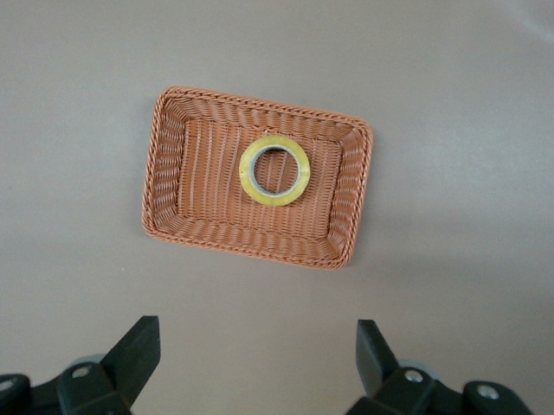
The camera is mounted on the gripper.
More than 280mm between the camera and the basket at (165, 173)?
Yes
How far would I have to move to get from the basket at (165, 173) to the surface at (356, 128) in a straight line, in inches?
Estimated: 12.5in.
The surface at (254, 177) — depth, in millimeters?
558mm from the camera.
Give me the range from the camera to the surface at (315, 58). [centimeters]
It's about 56.5cm away.
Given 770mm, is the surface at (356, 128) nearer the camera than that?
Yes
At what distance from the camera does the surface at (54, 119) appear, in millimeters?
It's about 582mm away.
